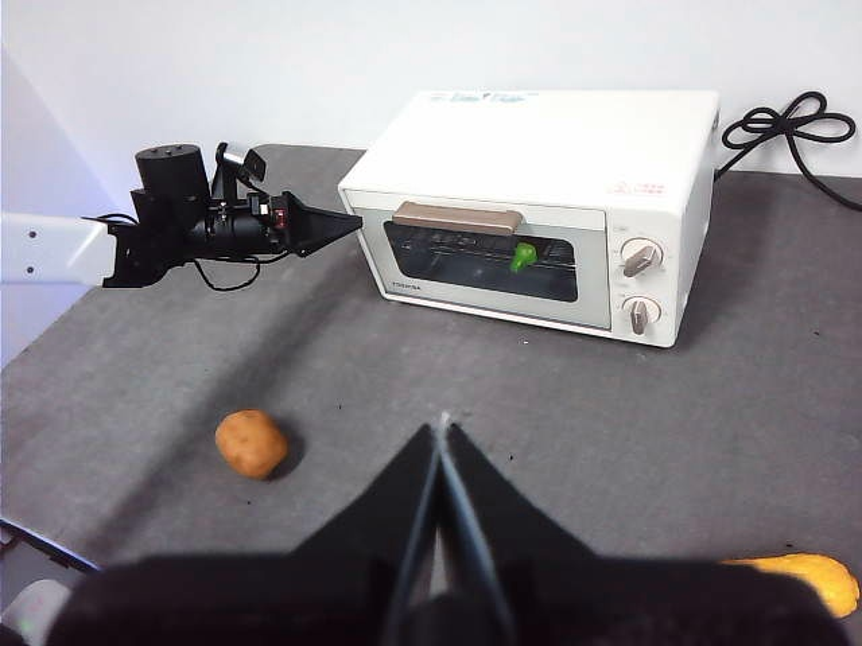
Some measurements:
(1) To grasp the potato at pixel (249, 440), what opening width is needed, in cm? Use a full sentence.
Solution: The real-world width of the potato at pixel (249, 440) is close to 7.7 cm.
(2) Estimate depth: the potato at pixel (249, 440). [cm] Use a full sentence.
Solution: The z-distance from the camera to the potato at pixel (249, 440) is 63.4 cm.
